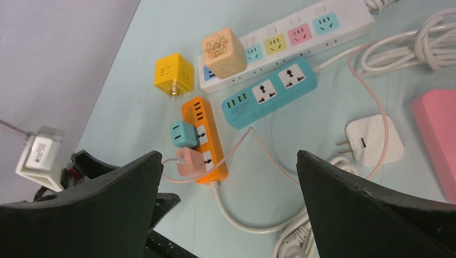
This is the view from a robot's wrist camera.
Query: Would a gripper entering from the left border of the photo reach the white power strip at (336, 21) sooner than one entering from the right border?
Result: No.
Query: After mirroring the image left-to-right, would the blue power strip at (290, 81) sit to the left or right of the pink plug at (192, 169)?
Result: Left.
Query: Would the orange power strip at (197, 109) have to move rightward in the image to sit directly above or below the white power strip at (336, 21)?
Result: Yes.
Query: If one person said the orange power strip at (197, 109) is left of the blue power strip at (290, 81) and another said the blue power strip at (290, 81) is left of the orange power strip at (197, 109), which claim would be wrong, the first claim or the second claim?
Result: The second claim.
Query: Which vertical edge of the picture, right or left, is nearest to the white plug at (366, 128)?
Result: Right.
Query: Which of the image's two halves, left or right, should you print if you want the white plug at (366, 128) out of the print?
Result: Left.
